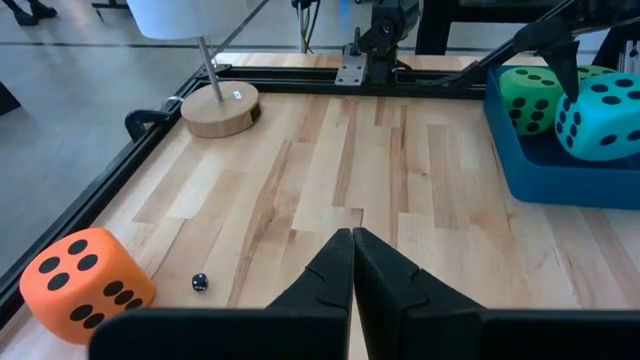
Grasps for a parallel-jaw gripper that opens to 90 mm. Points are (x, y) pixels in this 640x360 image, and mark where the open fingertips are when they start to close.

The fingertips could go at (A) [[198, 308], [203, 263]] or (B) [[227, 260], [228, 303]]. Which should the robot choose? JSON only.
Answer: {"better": "A", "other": "misses"}

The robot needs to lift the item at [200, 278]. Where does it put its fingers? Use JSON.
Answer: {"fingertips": [[199, 310], [203, 262]]}

